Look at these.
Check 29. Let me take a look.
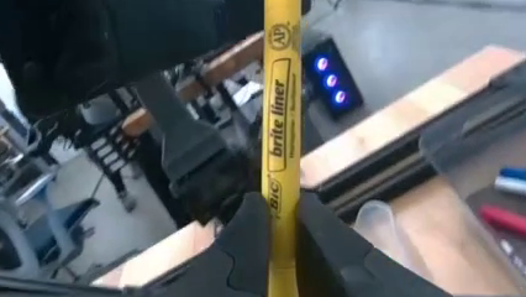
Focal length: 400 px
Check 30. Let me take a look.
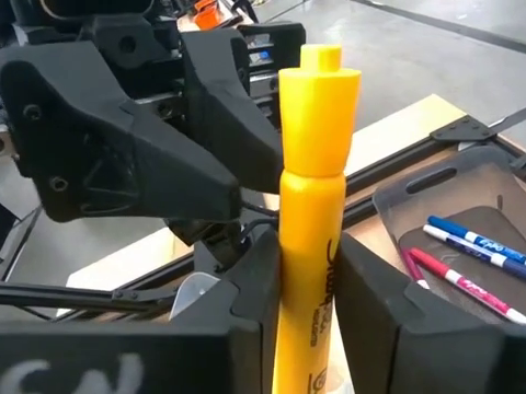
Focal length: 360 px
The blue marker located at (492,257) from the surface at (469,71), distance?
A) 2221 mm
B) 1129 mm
A) 2221 mm

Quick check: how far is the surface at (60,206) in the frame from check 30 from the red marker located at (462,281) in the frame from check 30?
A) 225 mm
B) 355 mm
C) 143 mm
B) 355 mm

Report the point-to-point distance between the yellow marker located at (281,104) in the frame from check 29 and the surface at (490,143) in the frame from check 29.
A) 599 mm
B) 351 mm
B) 351 mm

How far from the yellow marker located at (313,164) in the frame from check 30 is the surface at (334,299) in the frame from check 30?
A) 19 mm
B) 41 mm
B) 41 mm

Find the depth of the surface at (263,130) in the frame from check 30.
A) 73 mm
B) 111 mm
B) 111 mm

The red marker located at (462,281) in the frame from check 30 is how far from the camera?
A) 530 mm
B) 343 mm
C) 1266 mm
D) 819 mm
B) 343 mm

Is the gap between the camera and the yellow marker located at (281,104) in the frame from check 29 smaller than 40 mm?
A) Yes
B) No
B) No

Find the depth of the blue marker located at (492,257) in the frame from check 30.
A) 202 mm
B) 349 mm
B) 349 mm

